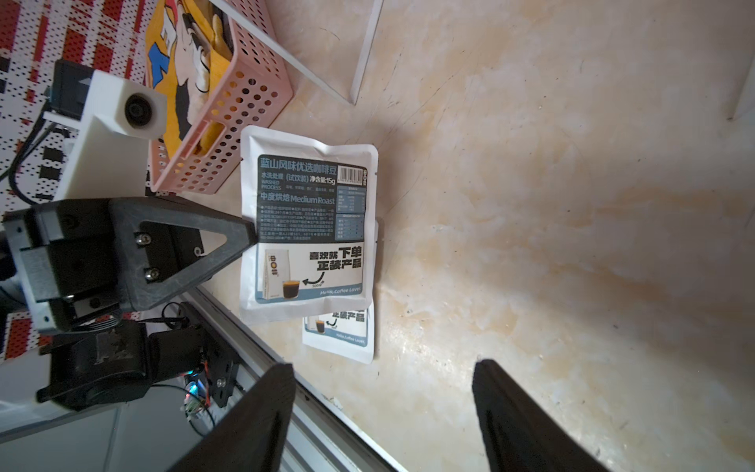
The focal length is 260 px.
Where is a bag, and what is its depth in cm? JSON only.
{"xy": [308, 182], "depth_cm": 18.9}
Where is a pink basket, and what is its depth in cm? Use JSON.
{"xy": [253, 92], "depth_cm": 32.9}
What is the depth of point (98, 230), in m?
0.154
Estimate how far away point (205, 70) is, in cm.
32.3
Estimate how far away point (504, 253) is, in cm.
19.4
